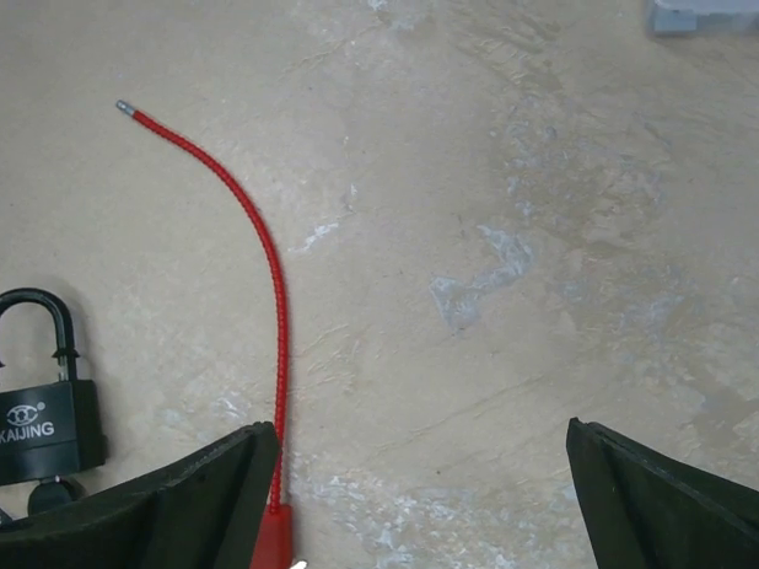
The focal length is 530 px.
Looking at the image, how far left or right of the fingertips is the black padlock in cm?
Left 19.4 centimetres
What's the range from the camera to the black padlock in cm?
Approximately 27.1 centimetres
